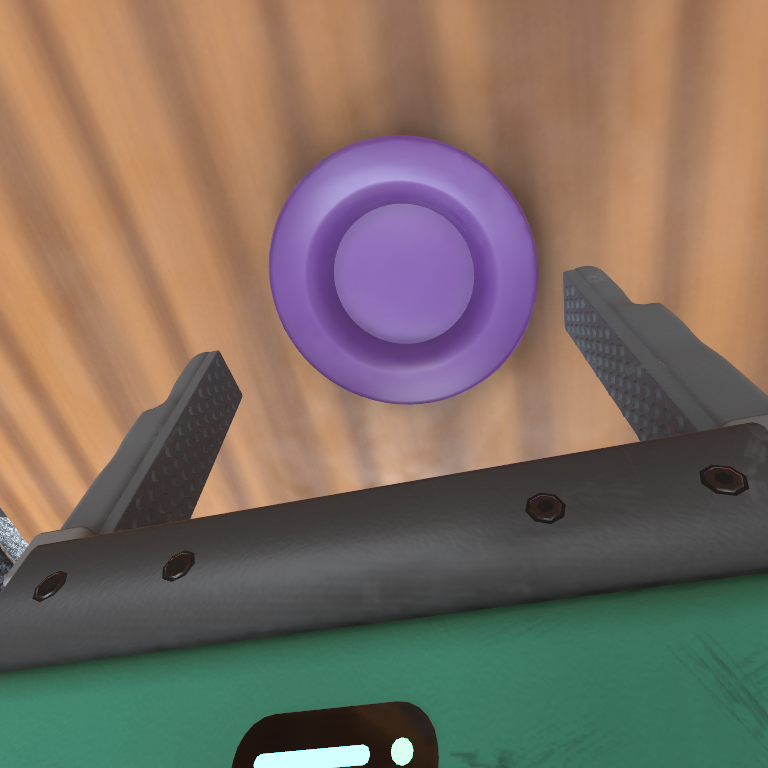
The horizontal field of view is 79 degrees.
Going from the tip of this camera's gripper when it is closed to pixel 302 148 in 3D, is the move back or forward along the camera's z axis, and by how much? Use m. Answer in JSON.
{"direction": "forward", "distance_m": 0.020}

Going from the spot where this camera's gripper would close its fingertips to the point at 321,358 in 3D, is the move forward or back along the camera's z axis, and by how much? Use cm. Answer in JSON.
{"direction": "forward", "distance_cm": 4.1}

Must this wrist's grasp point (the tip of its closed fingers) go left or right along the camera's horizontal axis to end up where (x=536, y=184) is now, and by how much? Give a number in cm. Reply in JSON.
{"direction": "right", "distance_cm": 5.2}

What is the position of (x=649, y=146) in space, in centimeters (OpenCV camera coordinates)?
(8.7, -7.8, 15.3)

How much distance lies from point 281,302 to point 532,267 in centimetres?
9.5

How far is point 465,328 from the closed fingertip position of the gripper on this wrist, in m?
0.044

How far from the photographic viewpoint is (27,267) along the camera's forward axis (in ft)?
0.715

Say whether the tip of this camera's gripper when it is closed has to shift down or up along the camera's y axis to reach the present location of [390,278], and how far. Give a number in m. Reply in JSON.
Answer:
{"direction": "up", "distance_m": 0.027}

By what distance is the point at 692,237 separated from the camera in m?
0.163

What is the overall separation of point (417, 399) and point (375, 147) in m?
0.095

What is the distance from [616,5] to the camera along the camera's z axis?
138mm

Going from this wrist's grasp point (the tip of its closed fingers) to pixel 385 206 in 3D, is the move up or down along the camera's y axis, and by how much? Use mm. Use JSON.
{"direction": "up", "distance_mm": 51}

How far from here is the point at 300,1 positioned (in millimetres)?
151

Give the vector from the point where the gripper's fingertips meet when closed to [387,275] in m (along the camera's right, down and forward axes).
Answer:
(0.000, -0.028, 0.032)

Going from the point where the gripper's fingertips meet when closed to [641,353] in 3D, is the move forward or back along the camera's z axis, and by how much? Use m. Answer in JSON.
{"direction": "back", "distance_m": 0.054}

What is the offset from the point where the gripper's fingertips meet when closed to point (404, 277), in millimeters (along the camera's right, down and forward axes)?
(6, -27, 31)

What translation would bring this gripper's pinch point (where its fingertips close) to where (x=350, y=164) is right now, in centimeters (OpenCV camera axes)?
(-1.3, -5.9, 0.3)

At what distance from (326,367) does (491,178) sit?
94 millimetres

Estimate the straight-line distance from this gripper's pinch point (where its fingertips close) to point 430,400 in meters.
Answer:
0.048

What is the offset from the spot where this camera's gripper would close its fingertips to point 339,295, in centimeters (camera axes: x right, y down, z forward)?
(-2.0, -2.2, 3.9)
